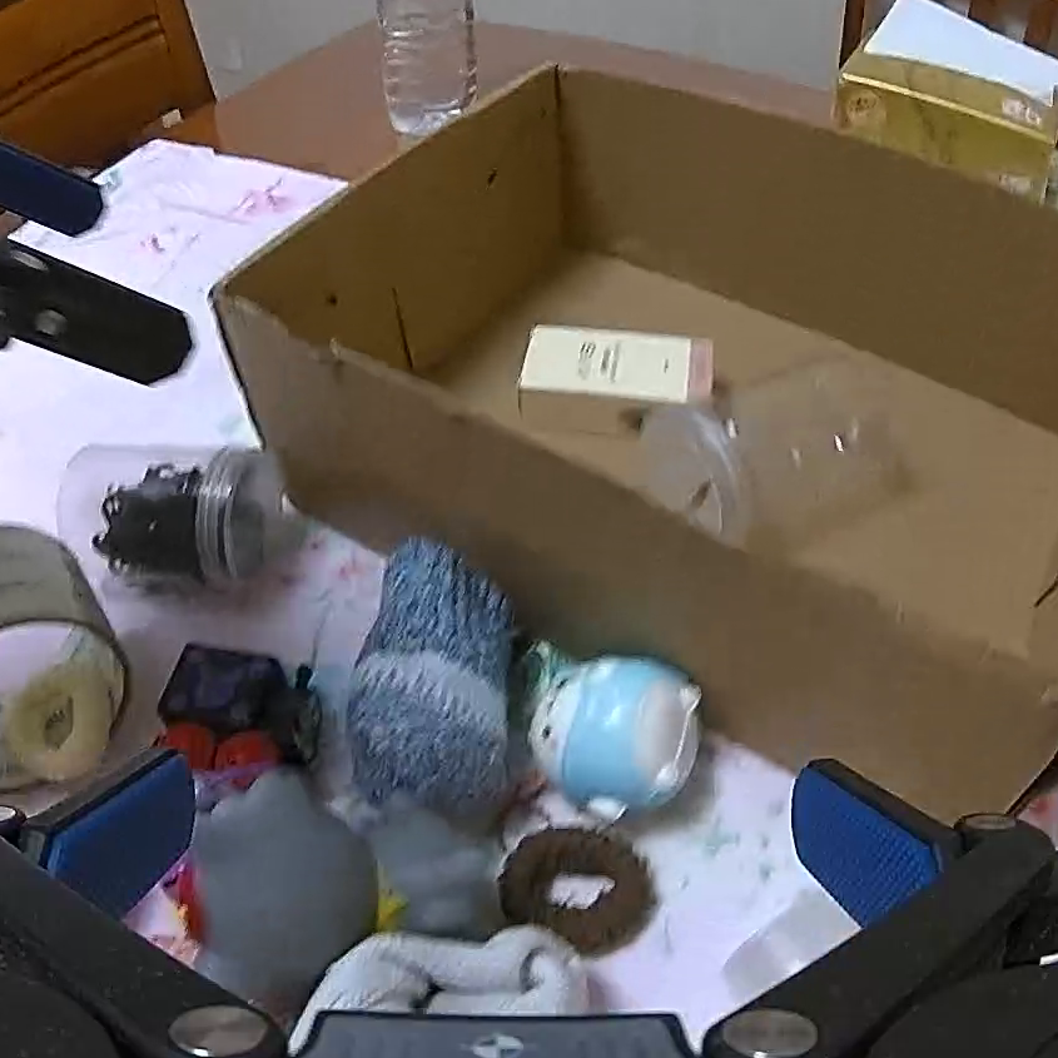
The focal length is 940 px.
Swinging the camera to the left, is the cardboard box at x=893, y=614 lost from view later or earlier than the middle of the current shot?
earlier
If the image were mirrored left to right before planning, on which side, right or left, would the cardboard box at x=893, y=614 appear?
left
